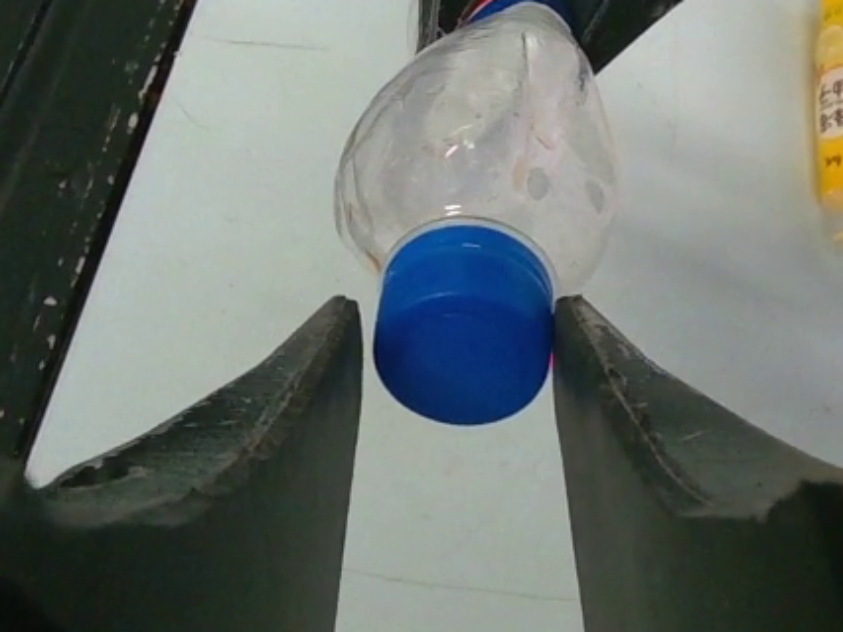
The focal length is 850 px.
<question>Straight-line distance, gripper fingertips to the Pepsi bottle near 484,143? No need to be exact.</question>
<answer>4 centimeters</answer>
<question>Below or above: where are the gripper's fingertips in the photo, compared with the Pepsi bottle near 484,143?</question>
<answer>below</answer>
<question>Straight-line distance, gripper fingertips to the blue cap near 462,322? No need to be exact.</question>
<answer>2 centimeters</answer>
